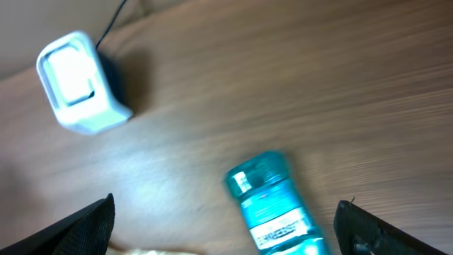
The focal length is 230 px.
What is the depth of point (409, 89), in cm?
26.9
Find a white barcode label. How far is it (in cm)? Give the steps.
Position in the image: (287, 227)
Edge pixels: (253, 239), (303, 220)
Size in pixels = sqrt((303 - 253)^2 + (239 - 220)^2) = 53 px
Physical size ≈ 5.9 cm
Depth = focal length * physical size / size in pixels = 230 * 5.9 / 53 = 25.6 cm
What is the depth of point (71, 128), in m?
0.405
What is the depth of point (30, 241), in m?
0.061
